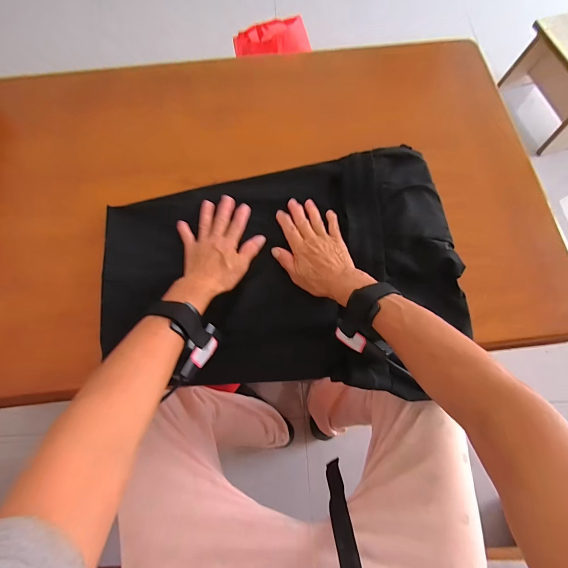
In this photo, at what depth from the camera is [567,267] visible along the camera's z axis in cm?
42.4

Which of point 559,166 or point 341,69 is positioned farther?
point 559,166

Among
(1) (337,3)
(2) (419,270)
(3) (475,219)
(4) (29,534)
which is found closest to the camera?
(4) (29,534)

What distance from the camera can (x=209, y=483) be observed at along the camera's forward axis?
0.395 m

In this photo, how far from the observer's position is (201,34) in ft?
4.924

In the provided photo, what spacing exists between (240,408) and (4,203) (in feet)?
1.777

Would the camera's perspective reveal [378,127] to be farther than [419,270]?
Yes

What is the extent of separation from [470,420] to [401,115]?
0.474 meters

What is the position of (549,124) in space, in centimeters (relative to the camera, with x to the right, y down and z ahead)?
(91.5, -55.0, 103.9)

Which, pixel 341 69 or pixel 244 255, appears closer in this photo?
pixel 244 255

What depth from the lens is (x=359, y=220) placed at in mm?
419

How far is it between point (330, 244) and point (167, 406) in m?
0.341

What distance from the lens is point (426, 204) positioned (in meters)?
0.420

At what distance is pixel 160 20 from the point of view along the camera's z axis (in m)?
1.384

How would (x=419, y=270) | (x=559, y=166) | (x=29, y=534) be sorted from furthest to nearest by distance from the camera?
(x=559, y=166), (x=419, y=270), (x=29, y=534)

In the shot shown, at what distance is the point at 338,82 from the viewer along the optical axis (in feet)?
1.661

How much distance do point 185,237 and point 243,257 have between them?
0.292ft

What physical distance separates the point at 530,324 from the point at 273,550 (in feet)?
1.393

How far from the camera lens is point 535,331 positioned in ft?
1.284

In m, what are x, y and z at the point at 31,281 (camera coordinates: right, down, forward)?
(-0.429, -0.004, 0.511)

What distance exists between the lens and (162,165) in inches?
20.30

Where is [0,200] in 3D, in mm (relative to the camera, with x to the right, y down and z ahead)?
(-450, -133, 477)

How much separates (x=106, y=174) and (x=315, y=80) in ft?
1.284
